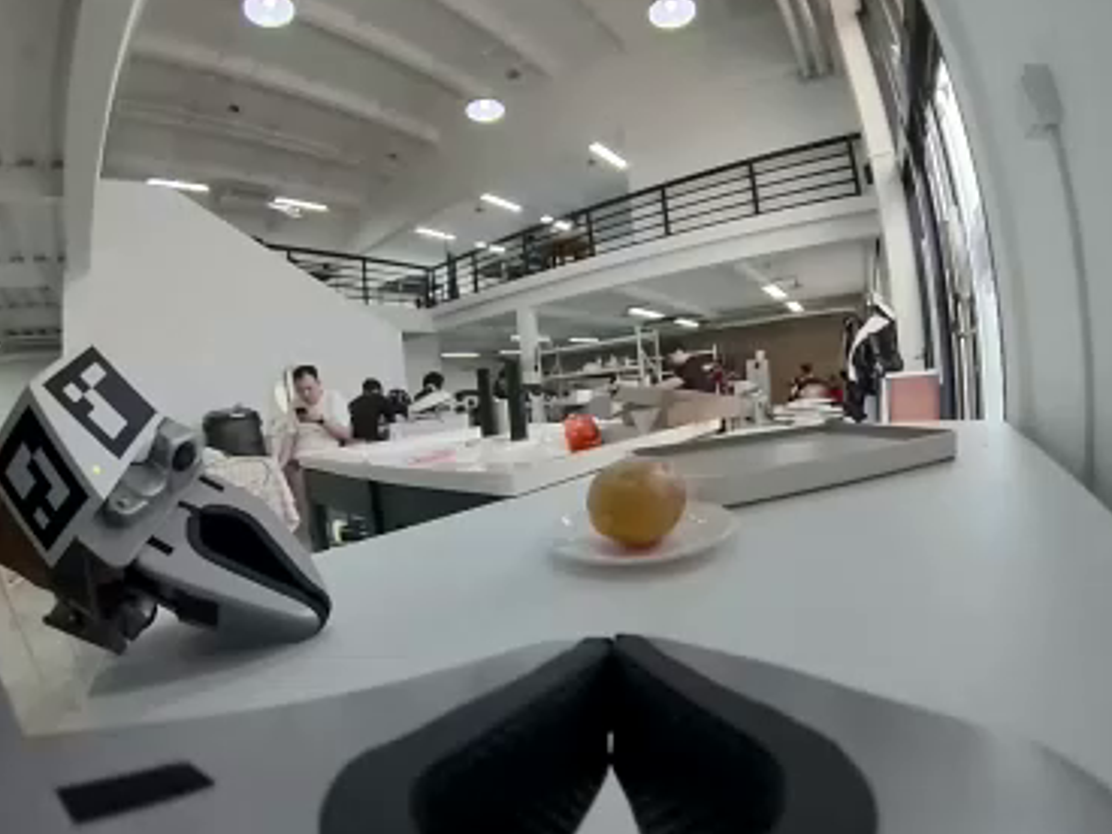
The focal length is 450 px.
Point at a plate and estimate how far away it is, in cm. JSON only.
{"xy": [705, 524], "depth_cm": 35.6}
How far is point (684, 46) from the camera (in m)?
5.085
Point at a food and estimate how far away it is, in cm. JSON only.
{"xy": [639, 497], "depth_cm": 31.8}
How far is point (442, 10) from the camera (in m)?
4.054
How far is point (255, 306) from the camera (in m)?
4.105
